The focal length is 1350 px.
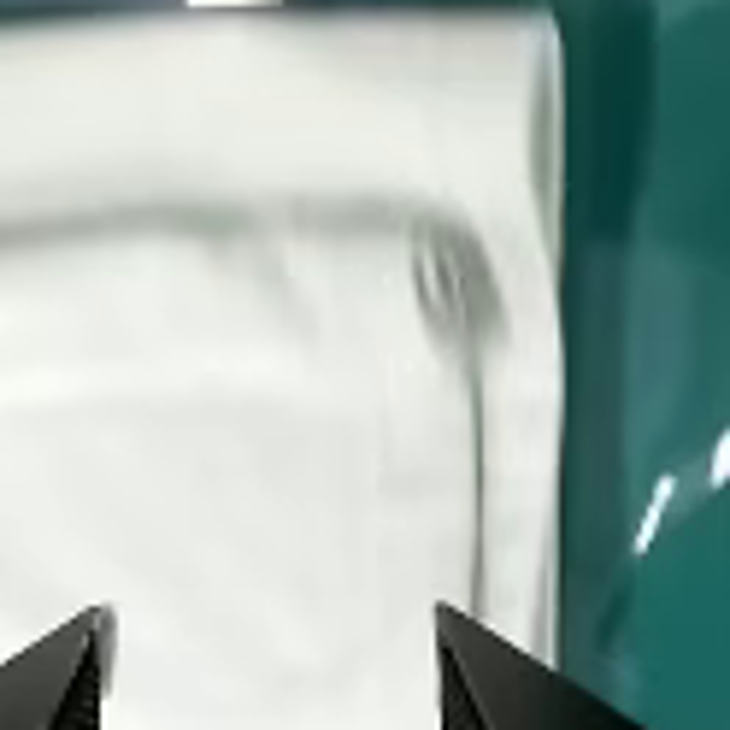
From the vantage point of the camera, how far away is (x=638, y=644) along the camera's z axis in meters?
0.277

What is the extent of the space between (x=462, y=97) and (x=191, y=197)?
53 mm

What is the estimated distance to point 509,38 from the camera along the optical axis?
0.755 feet

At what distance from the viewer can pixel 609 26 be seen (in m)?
0.228

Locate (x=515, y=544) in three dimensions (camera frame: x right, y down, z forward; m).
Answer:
(0.029, 0.035, 0.269)

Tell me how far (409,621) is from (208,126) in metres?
0.111

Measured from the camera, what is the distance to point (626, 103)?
0.233m

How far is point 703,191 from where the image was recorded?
0.236 meters

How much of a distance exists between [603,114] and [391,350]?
0.186ft

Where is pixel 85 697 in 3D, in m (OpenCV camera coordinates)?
(-0.031, 0.037, 0.146)

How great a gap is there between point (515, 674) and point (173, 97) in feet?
0.446

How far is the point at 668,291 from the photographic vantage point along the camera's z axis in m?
0.245

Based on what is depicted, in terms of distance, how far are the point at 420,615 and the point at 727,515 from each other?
2.51 inches

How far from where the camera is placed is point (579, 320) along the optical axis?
0.250 meters

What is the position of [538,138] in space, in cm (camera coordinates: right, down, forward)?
(2.9, -3.8, 23.7)

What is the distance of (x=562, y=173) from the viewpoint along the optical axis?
0.785 feet

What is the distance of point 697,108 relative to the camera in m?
0.231

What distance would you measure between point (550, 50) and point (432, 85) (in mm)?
20
